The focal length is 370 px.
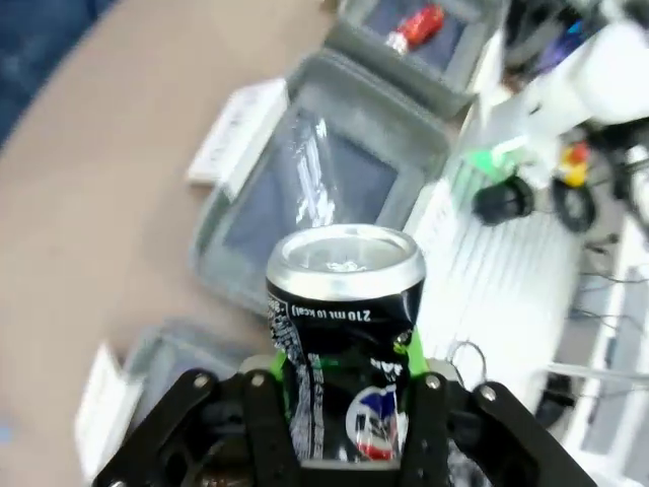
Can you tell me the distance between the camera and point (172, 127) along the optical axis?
0.448 meters

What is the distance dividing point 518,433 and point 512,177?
665mm

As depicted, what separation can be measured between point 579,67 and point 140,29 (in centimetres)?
67.6

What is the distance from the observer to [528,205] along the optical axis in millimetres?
623

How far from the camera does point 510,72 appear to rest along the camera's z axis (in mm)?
1641

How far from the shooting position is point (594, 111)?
0.417m

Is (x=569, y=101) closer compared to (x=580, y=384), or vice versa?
(x=569, y=101)

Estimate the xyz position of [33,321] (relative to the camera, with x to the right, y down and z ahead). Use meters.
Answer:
(-0.387, 0.096, 0.374)

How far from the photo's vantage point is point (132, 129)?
435 mm

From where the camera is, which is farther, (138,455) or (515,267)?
(515,267)

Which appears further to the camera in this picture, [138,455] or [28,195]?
[28,195]

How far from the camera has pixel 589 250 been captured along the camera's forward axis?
761 mm

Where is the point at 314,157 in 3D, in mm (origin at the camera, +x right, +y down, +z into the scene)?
(-13, -121, 477)

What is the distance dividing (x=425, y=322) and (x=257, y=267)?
1.146ft

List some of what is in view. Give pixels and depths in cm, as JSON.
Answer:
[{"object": "dark blue-black can", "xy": [343, 305], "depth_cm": 10.5}]

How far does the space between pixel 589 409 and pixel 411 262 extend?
0.777 meters

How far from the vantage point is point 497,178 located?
69.7cm

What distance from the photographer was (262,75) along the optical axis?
484 mm
